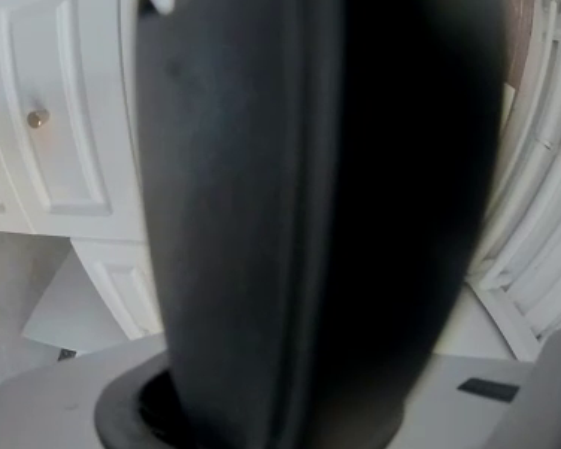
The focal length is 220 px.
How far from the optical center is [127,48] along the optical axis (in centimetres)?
15.4

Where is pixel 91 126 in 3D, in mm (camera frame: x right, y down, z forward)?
(-211, -111, 187)

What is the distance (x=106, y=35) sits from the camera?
0.138 m

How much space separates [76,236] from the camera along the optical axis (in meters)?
0.262

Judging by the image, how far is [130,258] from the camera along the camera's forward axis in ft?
0.992

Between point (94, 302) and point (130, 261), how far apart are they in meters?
0.731

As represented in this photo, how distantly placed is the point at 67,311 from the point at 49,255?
0.310m

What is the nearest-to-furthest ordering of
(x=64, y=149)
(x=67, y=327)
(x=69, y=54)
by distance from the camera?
(x=69, y=54)
(x=64, y=149)
(x=67, y=327)

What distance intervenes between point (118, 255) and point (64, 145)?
18.2 cm

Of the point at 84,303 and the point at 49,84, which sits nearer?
the point at 49,84

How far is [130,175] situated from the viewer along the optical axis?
232 millimetres

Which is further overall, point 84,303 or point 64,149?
point 84,303

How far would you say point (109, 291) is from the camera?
339 millimetres

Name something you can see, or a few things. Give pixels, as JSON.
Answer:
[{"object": "keyboard", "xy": [321, 173]}]

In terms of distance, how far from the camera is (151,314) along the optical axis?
397 millimetres

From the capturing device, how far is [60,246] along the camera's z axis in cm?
80.9

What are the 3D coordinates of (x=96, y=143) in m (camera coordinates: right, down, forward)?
(-0.212, -0.093, 0.199)

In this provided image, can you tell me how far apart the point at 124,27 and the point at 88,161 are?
0.531ft
